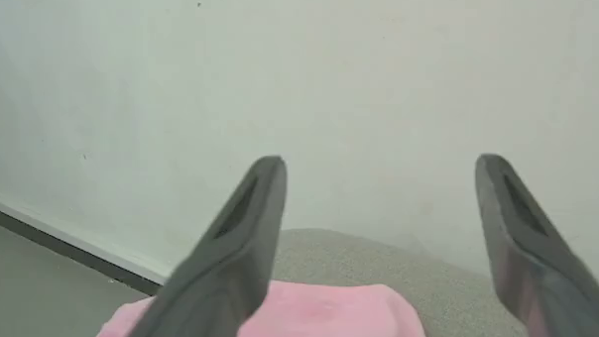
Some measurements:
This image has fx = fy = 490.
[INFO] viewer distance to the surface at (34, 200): 48 in.
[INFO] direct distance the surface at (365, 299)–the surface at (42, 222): 40 in.
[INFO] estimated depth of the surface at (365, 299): 16 in.
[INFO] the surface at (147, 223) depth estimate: 39 in.
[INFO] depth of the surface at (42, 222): 48 in.
